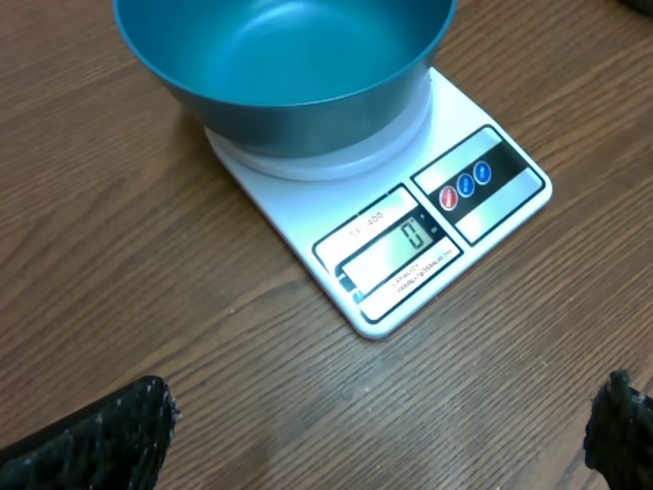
<question>Estimate how much forward motion is left before the fingertips come level with the white scale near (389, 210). No need to be exact. Spell it out.</question>
<answer>seventeen centimetres</answer>
<question>Is the light blue bowl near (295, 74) less than 60 centimetres from where the fingers end? Answer yes or no.</question>
<answer>yes</answer>
<question>Does the ray from the fingers go within 5 centimetres of the white scale? Answer yes or no.</question>
<answer>yes</answer>
